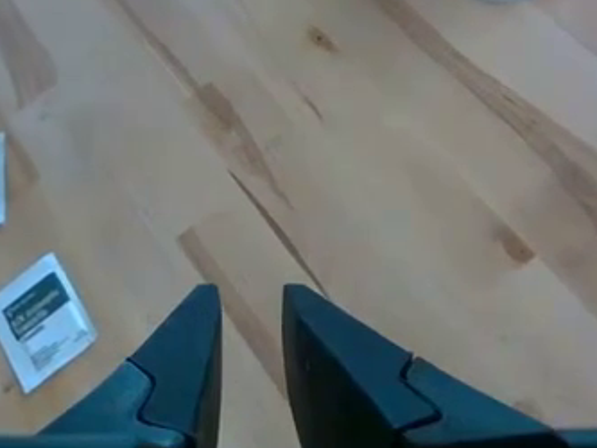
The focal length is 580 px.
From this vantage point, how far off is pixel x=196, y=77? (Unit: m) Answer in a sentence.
Its depth is about 0.324 metres.
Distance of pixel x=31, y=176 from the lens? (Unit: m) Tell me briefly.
Around 0.317 metres.
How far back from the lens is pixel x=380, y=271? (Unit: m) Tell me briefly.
Somewhere near 0.286 metres.
